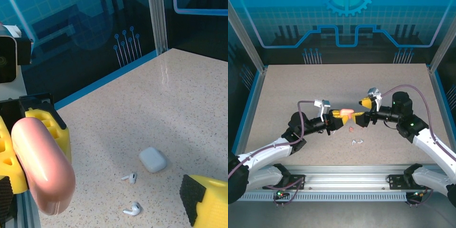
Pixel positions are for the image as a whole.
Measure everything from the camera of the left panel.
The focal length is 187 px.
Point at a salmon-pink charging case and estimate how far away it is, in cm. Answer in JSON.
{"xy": [42, 166], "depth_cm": 9.7}
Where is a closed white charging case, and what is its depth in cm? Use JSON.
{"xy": [152, 159], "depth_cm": 40.2}
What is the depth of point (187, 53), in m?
0.72
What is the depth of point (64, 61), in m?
0.73
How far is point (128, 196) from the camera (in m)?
0.38
